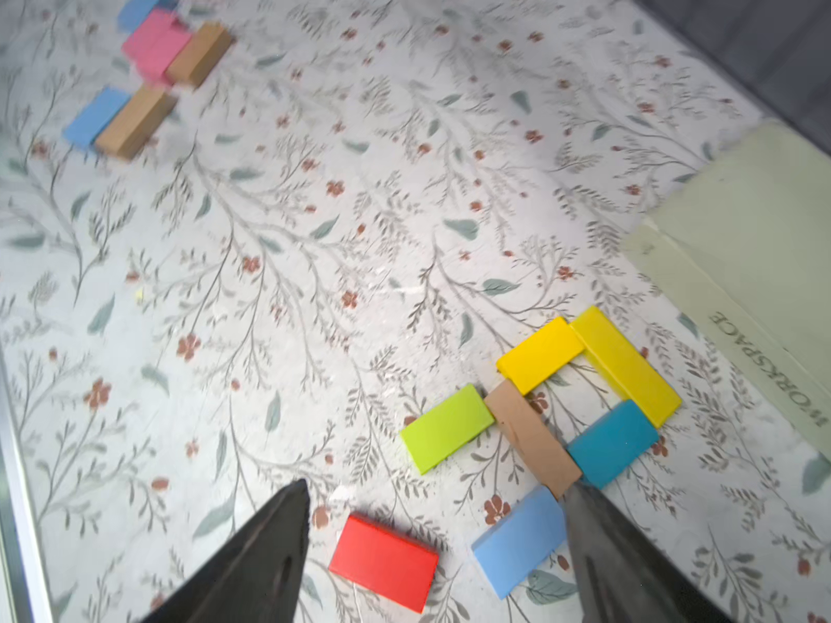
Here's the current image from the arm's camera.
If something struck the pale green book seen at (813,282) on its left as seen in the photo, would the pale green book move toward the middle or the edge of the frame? the edge
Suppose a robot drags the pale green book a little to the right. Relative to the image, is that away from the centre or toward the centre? away from the centre
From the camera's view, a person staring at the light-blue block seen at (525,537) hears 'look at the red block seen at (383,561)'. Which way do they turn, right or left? left
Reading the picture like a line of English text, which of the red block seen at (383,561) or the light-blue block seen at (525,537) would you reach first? the red block
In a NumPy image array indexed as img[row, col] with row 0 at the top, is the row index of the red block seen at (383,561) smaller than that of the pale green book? no
